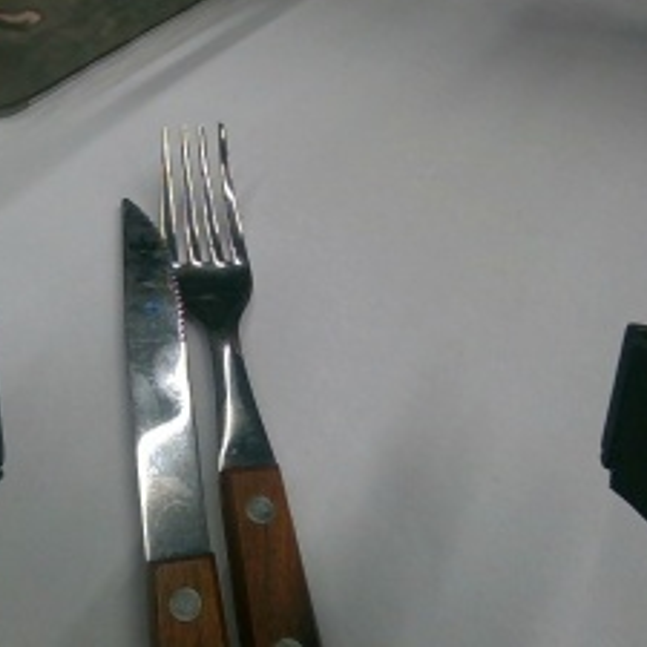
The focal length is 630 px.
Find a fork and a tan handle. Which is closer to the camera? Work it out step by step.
Fork: pixel (208, 254), depth ≈ 18.2 cm
Tan handle: pixel (277, 616), depth ≈ 11.5 cm
Comparison: 11.5 < 18.2
Closer: tan handle
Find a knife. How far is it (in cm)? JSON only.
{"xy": [182, 573], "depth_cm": 11.8}
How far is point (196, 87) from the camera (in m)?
0.24
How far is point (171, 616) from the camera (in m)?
0.11
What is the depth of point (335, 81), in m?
0.25
